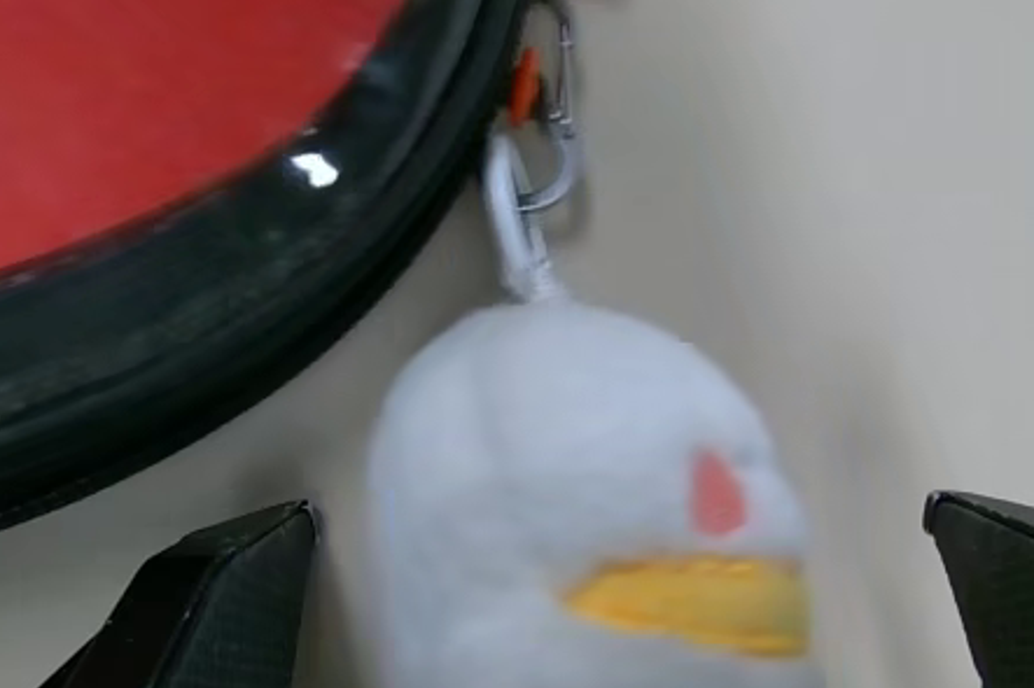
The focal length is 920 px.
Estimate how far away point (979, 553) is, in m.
0.094
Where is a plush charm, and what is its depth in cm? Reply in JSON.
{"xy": [591, 654], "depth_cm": 7.5}
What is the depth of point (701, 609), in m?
0.078
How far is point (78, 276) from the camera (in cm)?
9.5
